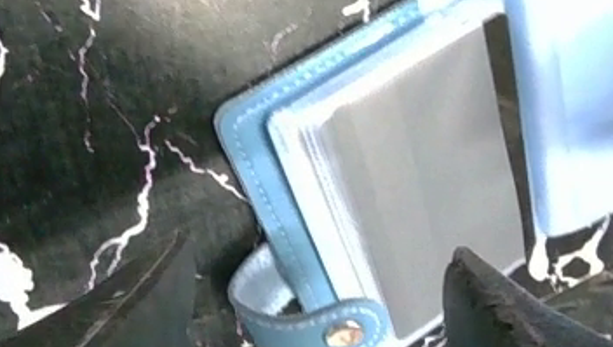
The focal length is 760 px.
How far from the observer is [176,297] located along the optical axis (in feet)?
0.450

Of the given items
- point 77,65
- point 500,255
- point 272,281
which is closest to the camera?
point 77,65

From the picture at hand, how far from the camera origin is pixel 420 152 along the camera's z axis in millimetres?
186

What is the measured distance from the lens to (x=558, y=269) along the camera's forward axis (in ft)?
0.889

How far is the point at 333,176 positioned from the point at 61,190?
6.1 cm

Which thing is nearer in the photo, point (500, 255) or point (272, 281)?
point (272, 281)

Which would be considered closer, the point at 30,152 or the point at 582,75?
the point at 30,152

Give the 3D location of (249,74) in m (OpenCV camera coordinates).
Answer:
(-0.013, -0.023, 0.171)

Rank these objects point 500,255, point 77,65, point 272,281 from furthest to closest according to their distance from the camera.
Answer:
point 500,255 → point 272,281 → point 77,65

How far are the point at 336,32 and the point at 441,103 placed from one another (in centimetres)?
3.1

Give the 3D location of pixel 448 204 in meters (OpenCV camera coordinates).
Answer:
(0.038, 0.008, 0.200)

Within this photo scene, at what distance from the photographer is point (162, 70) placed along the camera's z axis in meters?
0.160

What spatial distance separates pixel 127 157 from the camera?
166 mm

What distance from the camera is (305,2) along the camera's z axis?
0.170 m

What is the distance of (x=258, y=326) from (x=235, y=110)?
53 millimetres

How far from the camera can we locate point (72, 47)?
0.489 feet

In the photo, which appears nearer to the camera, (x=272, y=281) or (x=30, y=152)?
(x=30, y=152)

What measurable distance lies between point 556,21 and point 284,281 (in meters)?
0.096

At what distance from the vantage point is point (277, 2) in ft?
0.545

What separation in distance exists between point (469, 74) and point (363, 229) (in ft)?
0.153

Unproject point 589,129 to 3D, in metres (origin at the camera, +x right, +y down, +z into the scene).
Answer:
(0.082, -0.013, 0.216)

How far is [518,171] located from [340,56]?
0.227 feet

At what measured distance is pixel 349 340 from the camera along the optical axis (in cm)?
18.2
